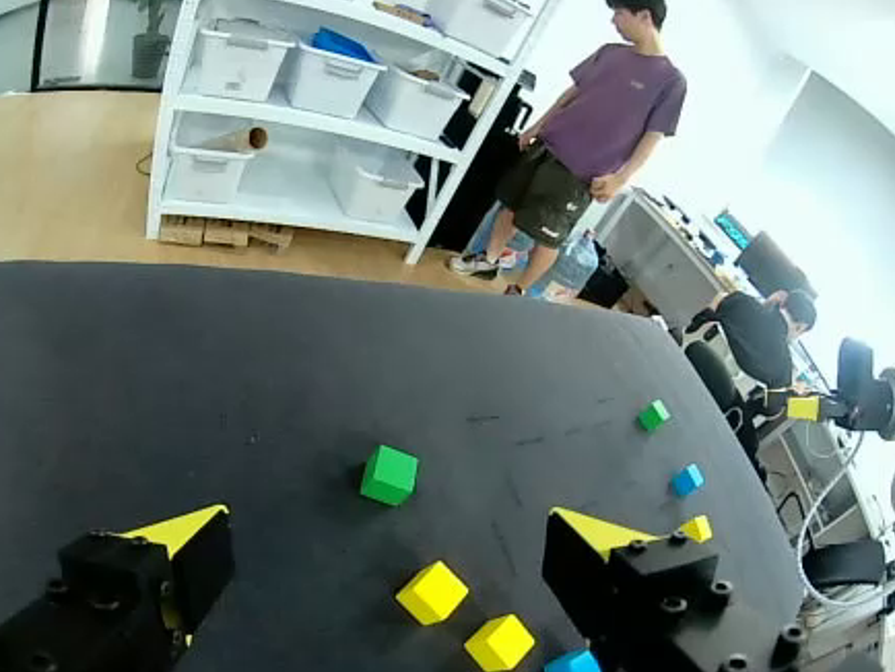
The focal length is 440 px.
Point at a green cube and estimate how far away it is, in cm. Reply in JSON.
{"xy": [392, 471], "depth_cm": 29.7}
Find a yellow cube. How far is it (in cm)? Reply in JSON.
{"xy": [434, 592], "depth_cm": 24.5}
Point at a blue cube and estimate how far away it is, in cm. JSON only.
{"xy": [576, 670], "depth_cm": 23.0}
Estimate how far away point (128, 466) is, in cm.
24.3
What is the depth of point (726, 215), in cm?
239.5
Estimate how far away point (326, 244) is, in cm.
174.3
